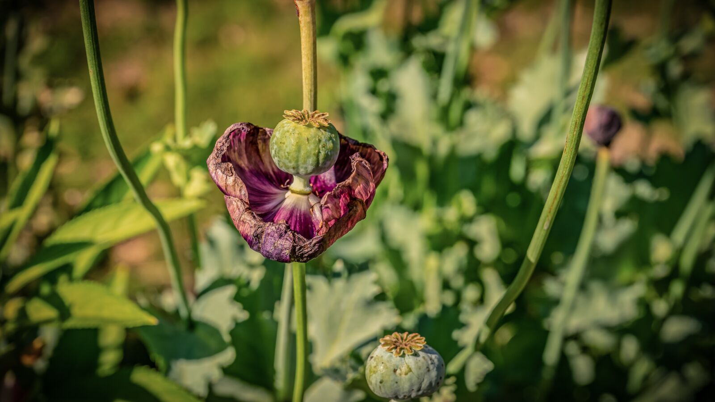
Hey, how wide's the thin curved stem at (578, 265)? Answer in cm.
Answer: 0.8 centimetres
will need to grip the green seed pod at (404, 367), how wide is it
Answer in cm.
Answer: 3.2 centimetres
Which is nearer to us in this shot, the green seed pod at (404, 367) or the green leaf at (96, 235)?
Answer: the green seed pod
